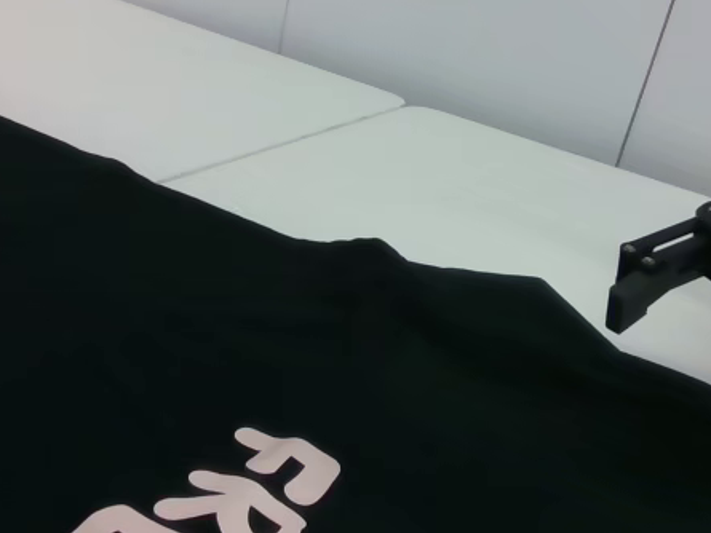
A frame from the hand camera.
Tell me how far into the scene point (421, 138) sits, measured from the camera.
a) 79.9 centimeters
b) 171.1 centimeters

a)

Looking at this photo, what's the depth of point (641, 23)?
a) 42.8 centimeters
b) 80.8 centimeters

b)

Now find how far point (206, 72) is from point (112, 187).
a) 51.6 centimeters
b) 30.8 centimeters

b)

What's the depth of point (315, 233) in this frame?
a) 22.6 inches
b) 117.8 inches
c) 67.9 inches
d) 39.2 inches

a)

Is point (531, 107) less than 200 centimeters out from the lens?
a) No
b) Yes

b)

